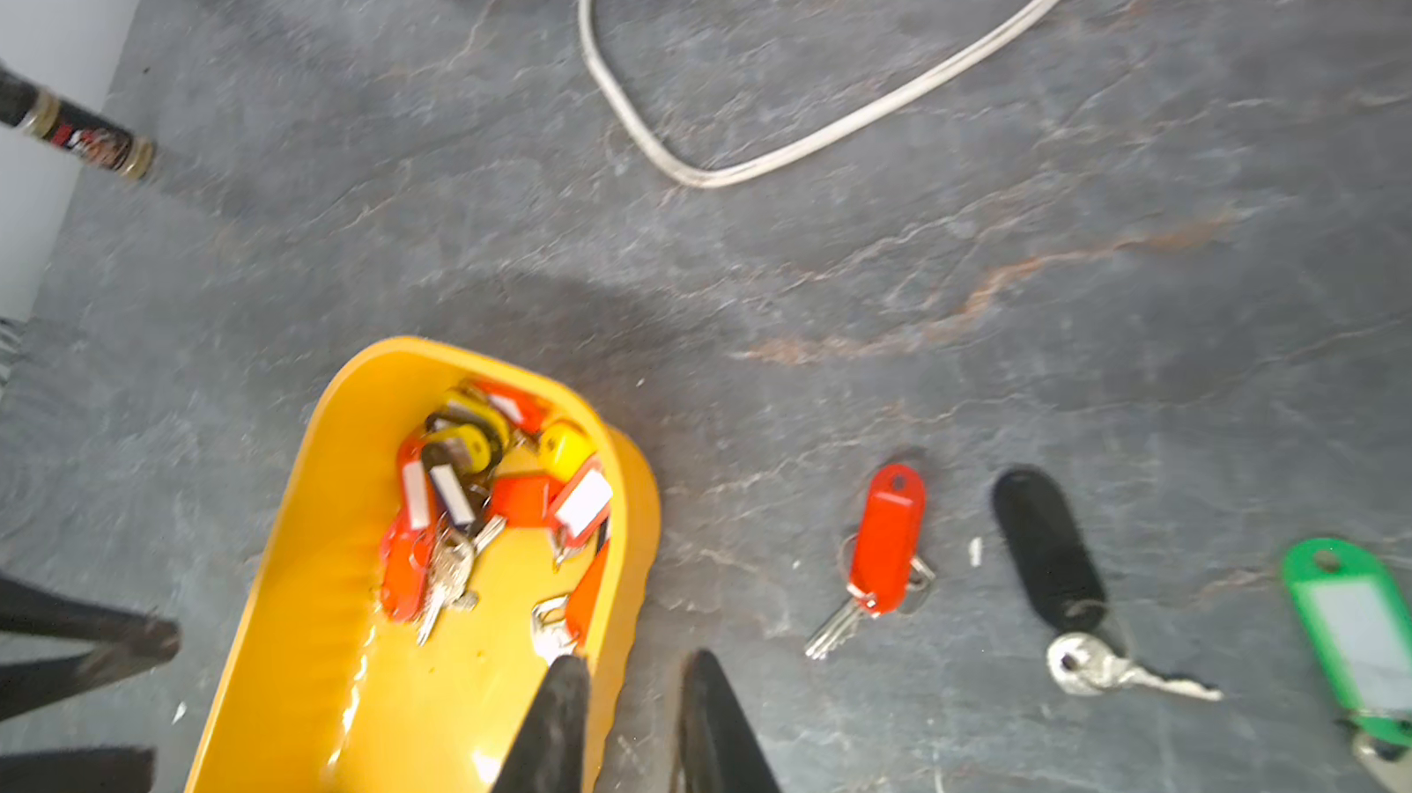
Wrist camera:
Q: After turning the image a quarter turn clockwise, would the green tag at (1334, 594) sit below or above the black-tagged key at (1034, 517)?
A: below
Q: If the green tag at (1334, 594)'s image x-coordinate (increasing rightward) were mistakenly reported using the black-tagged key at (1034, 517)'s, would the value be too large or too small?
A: too small
